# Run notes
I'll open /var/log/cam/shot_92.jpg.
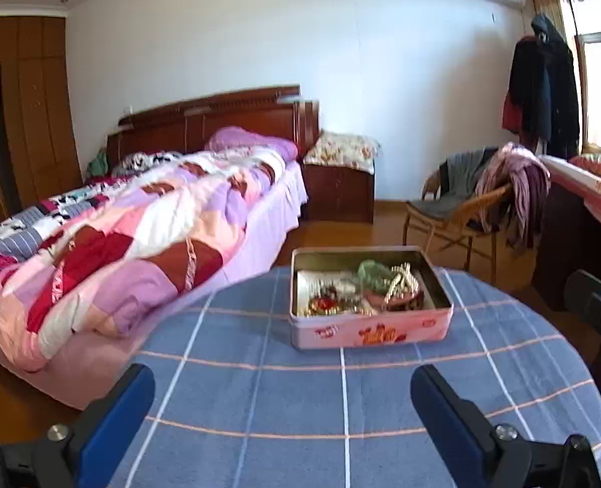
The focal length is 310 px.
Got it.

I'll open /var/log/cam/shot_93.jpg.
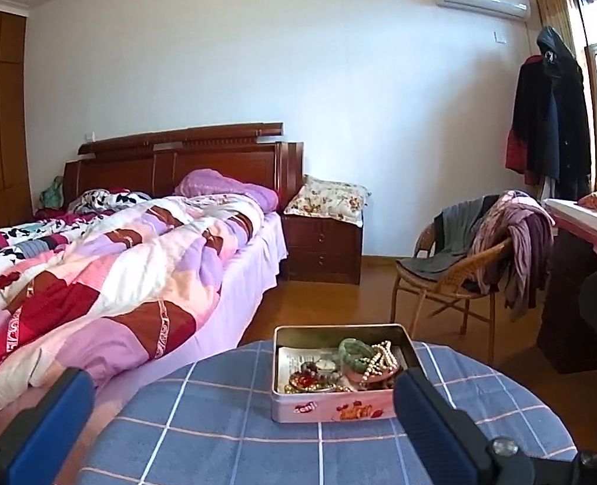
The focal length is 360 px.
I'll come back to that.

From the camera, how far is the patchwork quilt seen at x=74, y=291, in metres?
About 0.85 m from the camera.
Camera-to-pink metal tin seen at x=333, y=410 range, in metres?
0.40 m, roughly.
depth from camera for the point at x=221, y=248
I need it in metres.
It's about 1.35 m away.
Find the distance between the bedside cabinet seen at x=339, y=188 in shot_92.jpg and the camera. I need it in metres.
Maybe 2.21 m.
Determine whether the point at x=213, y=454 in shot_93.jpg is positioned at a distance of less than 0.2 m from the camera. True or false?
False
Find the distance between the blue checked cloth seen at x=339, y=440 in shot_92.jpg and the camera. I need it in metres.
0.23 m or so.
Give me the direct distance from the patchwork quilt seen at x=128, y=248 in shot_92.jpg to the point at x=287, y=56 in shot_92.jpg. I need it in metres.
Somewhere around 2.14 m.
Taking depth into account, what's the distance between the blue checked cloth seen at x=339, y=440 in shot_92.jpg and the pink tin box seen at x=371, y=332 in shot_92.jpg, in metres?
Somewhere around 0.14 m.
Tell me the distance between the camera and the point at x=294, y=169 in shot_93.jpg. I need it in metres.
Approximately 2.41 m.
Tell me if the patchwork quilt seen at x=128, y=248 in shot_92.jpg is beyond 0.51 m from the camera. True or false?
True
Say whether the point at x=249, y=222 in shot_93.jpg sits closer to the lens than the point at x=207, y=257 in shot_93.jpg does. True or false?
False
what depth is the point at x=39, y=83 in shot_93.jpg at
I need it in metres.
It's about 2.64 m away.
